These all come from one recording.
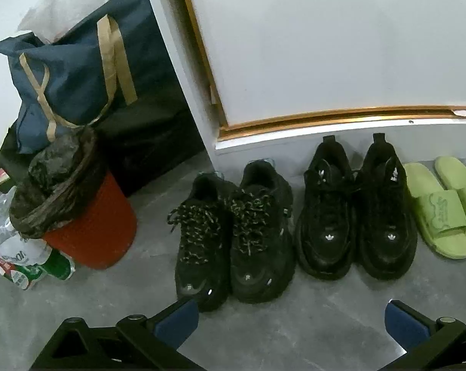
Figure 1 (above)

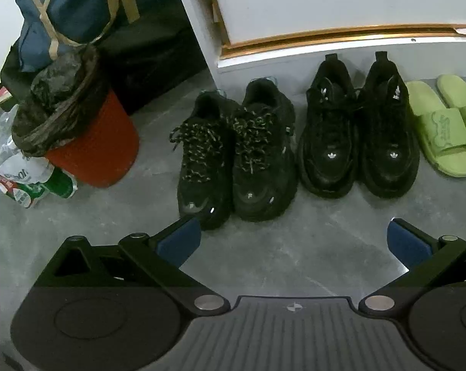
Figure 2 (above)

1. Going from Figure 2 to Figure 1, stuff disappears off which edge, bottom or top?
bottom
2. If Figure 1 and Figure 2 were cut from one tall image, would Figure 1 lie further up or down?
up
